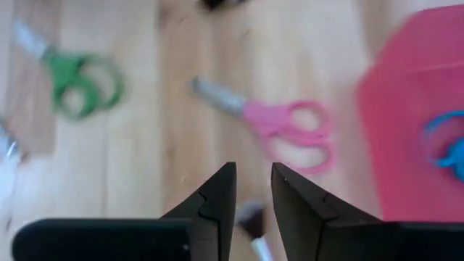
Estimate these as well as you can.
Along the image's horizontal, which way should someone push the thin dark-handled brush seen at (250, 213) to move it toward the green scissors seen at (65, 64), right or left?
Left
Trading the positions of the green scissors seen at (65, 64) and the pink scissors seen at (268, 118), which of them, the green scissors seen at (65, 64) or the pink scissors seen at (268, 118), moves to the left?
The pink scissors
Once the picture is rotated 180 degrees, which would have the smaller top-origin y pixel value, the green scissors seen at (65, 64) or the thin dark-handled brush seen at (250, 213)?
The thin dark-handled brush
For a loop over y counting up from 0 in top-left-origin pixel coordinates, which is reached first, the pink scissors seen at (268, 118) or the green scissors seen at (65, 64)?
The green scissors
